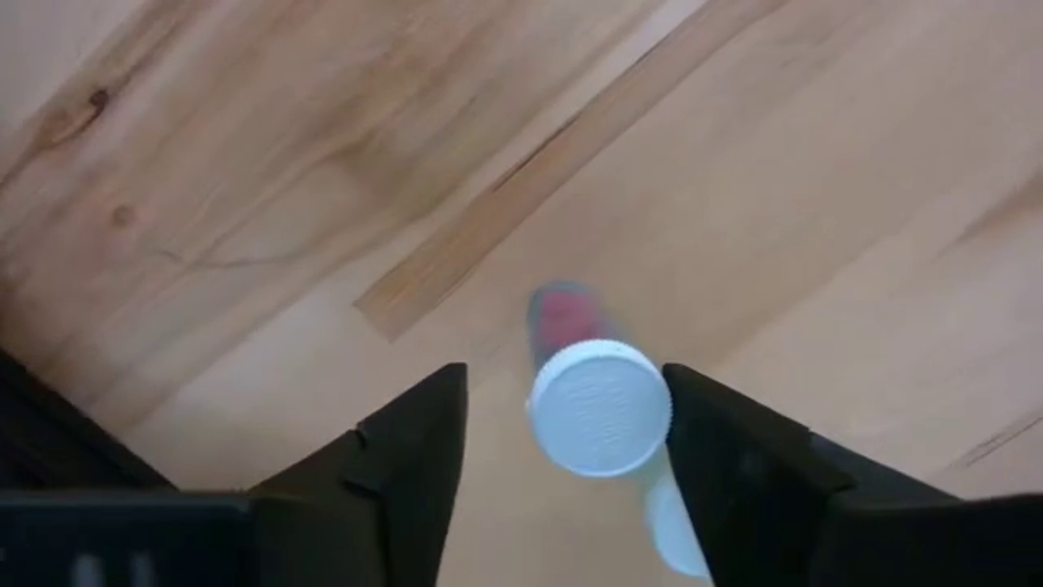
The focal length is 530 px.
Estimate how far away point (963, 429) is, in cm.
18.9
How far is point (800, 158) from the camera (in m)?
0.16
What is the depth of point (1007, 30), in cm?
15.6
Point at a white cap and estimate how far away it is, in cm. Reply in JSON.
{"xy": [598, 400], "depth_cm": 10.1}
